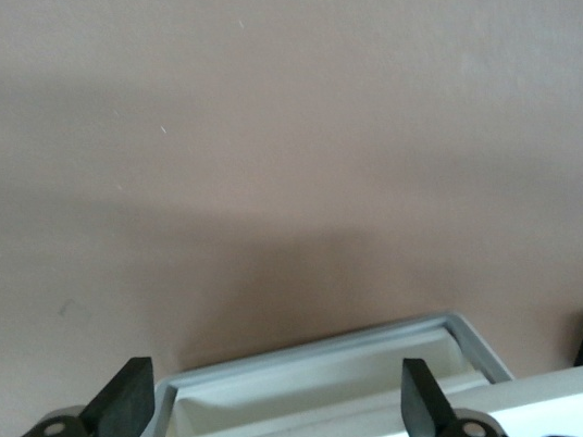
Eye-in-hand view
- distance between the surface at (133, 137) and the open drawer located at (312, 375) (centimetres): 25.0
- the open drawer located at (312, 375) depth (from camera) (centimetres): 37.4
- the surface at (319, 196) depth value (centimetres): 34.3
